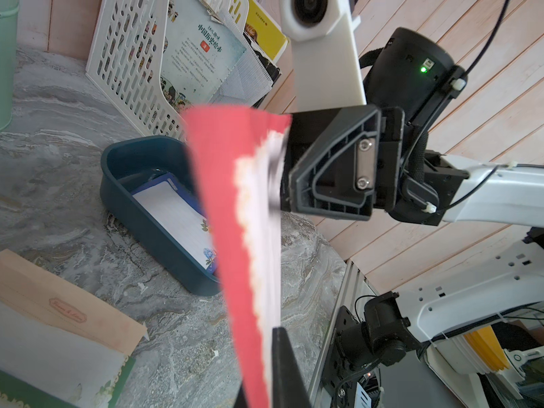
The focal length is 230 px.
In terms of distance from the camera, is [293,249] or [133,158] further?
[293,249]

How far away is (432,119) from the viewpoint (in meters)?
0.192

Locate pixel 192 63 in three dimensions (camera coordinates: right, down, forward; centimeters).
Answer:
(-13.9, -23.1, 40.6)

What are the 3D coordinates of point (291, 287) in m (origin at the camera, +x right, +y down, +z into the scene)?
(0.039, 0.159, 0.459)

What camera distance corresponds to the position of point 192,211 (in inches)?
15.83

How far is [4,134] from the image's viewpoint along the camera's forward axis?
0.282m

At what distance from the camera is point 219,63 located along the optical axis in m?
0.400

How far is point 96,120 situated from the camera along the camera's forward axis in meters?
0.386

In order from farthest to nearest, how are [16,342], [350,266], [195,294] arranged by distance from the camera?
1. [350,266]
2. [195,294]
3. [16,342]

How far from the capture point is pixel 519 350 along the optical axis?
3.081 ft

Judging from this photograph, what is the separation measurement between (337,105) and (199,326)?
291 millimetres

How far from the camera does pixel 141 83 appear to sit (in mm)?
403

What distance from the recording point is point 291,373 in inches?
2.65

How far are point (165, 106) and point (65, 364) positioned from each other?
1.152 ft

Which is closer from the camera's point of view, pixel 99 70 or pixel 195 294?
pixel 195 294

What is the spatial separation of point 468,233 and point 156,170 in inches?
29.21

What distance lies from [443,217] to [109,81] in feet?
1.821
